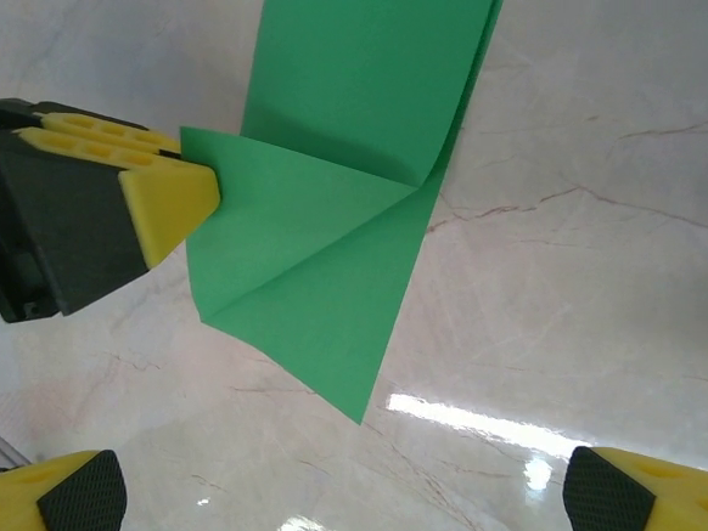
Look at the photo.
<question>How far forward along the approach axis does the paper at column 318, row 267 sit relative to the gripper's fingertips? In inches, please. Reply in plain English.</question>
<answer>The fingertips would draw even with the paper at column 318, row 267 after a forward move of 4.2 inches.</answer>
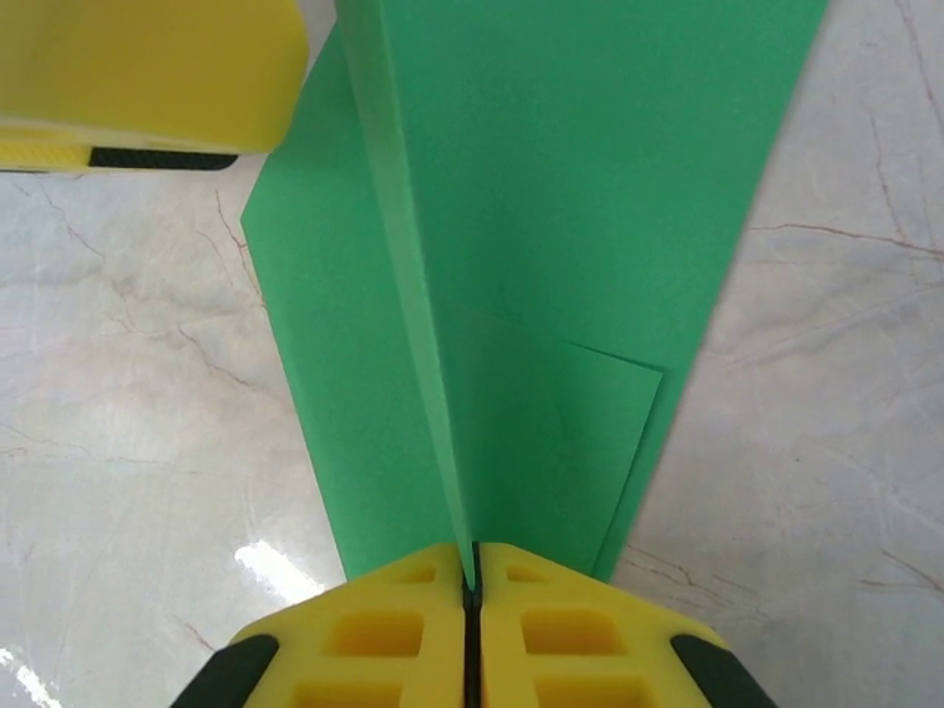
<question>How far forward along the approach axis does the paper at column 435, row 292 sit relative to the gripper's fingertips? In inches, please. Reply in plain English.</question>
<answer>The fingertips would draw even with the paper at column 435, row 292 after a forward move of 1.4 inches.</answer>
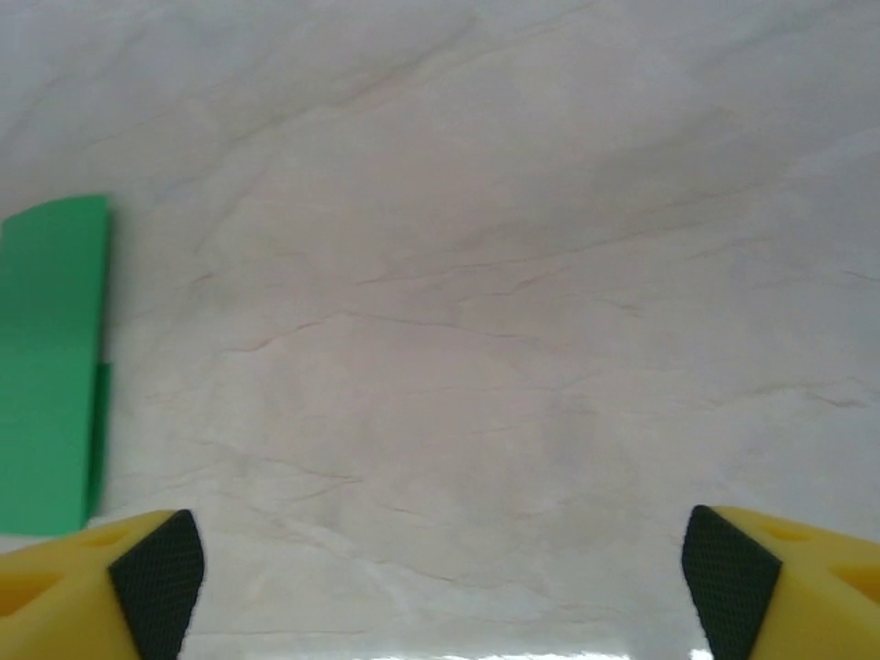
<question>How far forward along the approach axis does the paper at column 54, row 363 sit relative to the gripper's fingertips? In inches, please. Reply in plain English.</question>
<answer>The fingertips would draw even with the paper at column 54, row 363 after a forward move of 8.1 inches.</answer>
